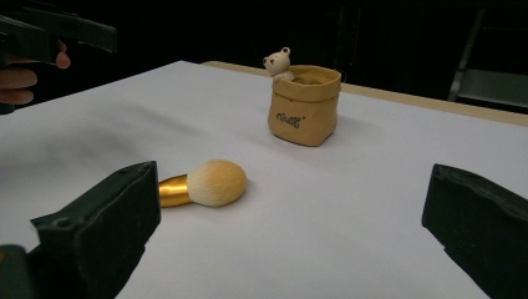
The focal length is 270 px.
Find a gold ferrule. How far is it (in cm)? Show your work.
Location: (173, 186)
Edge pixels: (171, 176), (176, 205)
Size in pixels = √((176 - 171)² + (205 - 176)²) = 29 px
Actual size ≈ 2.6 cm
Distance = focal length × actual size / size in pixels = 270 × 2.6 / 29 = 24.2 cm
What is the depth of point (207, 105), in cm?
45.0
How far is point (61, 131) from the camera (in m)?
0.402
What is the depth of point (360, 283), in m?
0.178
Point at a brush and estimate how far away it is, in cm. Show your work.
Location: (212, 186)
Edge pixels: (202, 165), (202, 205)
Size in pixels = 205 - 165 = 40 px
Actual size ≈ 3.6 cm
Distance = focal length × actual size / size in pixels = 270 × 3.6 / 40 = 24.3 cm
